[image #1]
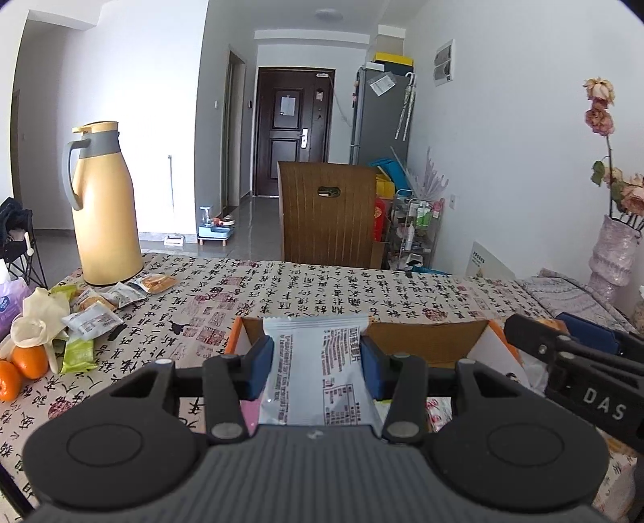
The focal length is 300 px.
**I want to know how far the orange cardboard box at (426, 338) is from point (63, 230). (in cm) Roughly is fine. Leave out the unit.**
391

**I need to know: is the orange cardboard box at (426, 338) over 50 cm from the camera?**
No.

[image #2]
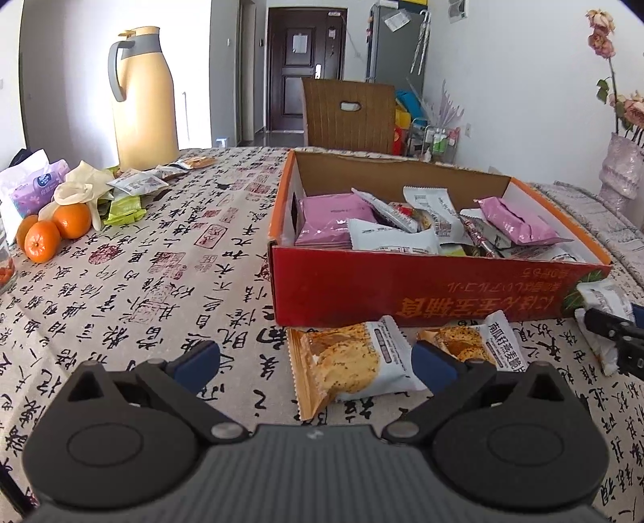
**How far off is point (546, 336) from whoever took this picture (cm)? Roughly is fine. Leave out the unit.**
20

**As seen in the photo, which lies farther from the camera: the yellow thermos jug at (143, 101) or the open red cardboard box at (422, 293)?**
yellow thermos jug

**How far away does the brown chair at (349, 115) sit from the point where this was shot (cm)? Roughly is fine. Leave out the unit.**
105

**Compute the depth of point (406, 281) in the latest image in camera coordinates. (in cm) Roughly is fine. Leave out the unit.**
18

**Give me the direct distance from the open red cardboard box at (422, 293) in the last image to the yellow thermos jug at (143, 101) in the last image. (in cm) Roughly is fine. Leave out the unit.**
57

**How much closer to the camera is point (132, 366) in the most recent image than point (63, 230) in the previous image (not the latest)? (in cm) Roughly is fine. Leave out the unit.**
245

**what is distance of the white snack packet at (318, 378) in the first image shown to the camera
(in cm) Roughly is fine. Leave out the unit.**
12

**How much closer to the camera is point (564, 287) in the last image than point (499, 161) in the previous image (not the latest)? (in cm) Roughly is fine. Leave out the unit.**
100

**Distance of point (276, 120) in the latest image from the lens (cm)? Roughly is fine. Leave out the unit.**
420

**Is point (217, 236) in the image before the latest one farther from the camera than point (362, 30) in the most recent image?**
No.

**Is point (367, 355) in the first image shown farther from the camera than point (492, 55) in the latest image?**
No.

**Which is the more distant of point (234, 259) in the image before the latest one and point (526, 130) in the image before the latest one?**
point (526, 130) in the image before the latest one

